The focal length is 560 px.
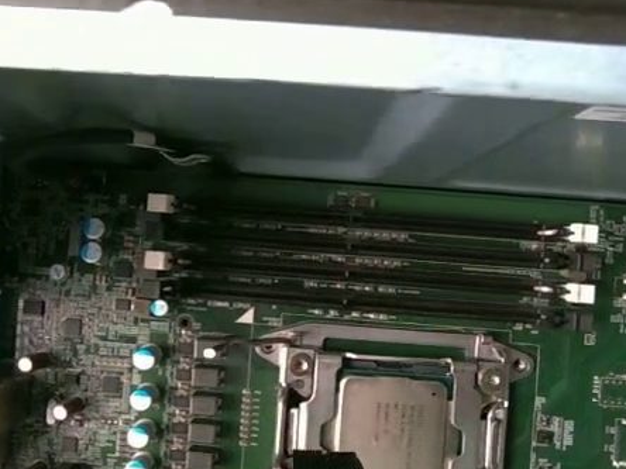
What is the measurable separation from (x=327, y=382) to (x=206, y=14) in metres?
0.160

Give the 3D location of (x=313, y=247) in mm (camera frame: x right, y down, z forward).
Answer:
(0, 5, 210)

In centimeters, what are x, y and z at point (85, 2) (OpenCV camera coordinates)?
(-2.6, -2.7, 6.2)

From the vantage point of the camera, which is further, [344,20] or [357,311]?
[357,311]

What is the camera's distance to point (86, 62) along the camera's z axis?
62 millimetres

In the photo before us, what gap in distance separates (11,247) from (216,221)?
79 mm

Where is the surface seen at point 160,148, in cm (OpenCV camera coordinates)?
(-4.9, -2.8, 17.7)

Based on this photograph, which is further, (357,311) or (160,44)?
(357,311)

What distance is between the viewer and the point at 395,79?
0.207 ft

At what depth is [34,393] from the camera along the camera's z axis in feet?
0.678

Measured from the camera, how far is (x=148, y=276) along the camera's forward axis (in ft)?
0.639

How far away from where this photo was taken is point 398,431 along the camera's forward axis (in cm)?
20.1

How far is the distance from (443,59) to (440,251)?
15.3 cm

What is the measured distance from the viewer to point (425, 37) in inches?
2.47

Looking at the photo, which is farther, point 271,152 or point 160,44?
point 271,152

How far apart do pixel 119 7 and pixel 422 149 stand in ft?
0.350

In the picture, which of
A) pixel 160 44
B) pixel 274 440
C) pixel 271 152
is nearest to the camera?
pixel 160 44

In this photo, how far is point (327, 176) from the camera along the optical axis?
201 millimetres

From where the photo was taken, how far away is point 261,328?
0.687 feet

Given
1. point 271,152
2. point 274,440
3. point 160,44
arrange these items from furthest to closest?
point 274,440 > point 271,152 > point 160,44

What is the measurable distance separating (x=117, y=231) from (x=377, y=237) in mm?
98

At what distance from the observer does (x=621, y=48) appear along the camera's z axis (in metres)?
0.063

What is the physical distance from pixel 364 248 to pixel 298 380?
0.055 meters
